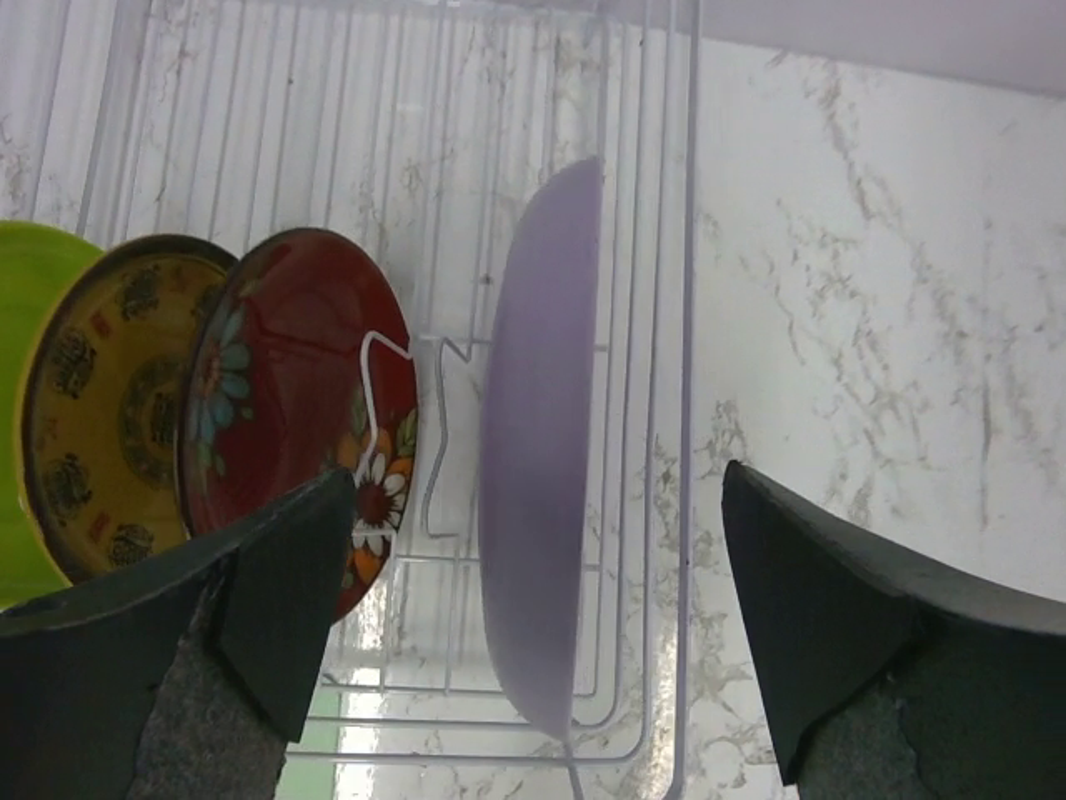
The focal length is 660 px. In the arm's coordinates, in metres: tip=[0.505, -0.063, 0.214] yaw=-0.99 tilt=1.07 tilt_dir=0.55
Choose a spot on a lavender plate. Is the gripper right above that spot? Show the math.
Lavender plate: pixel (538, 382)
Where the gripper would land: (535, 483)
Error right in the image ~ 0.000 m
Error up in the image ~ 0.024 m
Image right, in the arm's axes = (cos(yaw), sin(yaw)) = (cos(-0.99), sin(-0.99)) = (0.549, -0.836)
Image up, in the arm's axes = (-sin(yaw), cos(yaw)) = (0.836, 0.549)
Move = error right * image right + error up * image up = 0.000 * (0.549, -0.836) + 0.024 * (0.836, 0.549) = (0.020, 0.013) m
New position = tip + move = (0.505, -0.063) + (0.020, 0.013) = (0.525, -0.050) m
Distance to move = sqrt(0.020**2 + 0.013**2) = 0.024 m
Lined up (within 0.02 m)? 0.024 >= 0.02, so no
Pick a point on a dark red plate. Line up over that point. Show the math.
Dark red plate: pixel (275, 415)
Where the gripper would land: (535, 483)
Error right in the image ~ -0.093 m
Error up in the image ~ 0.031 m
Image right, in the arm's axes = (cos(yaw), sin(yaw)) = (cos(-0.99), sin(-0.99)) = (0.549, -0.836)
Image up, in the arm's axes = (-sin(yaw), cos(yaw)) = (0.836, 0.549)
Move = error right * image right + error up * image up = -0.093 * (0.549, -0.836) + 0.031 * (0.836, 0.549) = (-0.025, 0.095) m
New position = tip + move = (0.505, -0.063) + (-0.025, 0.095) = (0.480, 0.032) m
Distance to move = sqrt((-0.025)**2 + 0.095**2) = 0.098 m
Lined up before moving (within 0.02 m)? 0.098 >= 0.02, so no
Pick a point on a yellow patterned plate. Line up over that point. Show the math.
Yellow patterned plate: pixel (105, 375)
Where the gripper would land: (535, 483)
Error right in the image ~ -0.152 m
Error up in the image ~ 0.044 m
Image right, in the arm's axes = (cos(yaw), sin(yaw)) = (cos(-0.99), sin(-0.99)) = (0.549, -0.836)
Image up, in the arm's axes = (-sin(yaw), cos(yaw)) = (0.836, 0.549)
Move = error right * image right + error up * image up = -0.152 * (0.549, -0.836) + 0.044 * (0.836, 0.549) = (-0.047, 0.151) m
New position = tip + move = (0.505, -0.063) + (-0.047, 0.151) = (0.458, 0.088) m
Distance to move = sqrt((-0.047)**2 + 0.151**2) = 0.158 m
Lined up before moving (within 0.02 m)? 0.158 >= 0.02, so no
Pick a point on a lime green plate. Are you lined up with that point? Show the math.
Lime green plate: pixel (42, 259)
Where the gripper would land: (535, 483)
Error right in the image ~ -0.178 m
Error up in the image ~ 0.087 m
Image right, in the arm's axes = (cos(yaw), sin(yaw)) = (cos(-0.99), sin(-0.99)) = (0.549, -0.836)
Image up, in the arm's axes = (-sin(yaw), cos(yaw)) = (0.836, 0.549)
Move = error right * image right + error up * image up = -0.178 * (0.549, -0.836) + 0.087 * (0.836, 0.549) = (-0.025, 0.197) m
New position = tip + move = (0.505, -0.063) + (-0.025, 0.197) = (0.480, 0.134) m
Distance to move = sqrt((-0.025)**2 + 0.197**2) = 0.199 m
Lined up (within 0.02 m)? 0.199 >= 0.02, so no
